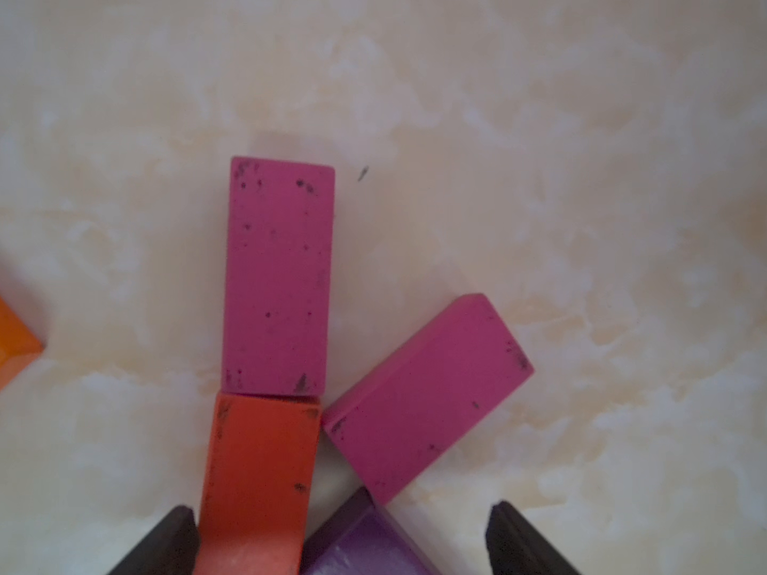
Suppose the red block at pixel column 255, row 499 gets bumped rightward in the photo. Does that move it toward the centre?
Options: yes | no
yes

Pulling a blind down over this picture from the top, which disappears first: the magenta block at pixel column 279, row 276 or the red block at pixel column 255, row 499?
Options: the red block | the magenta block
the magenta block

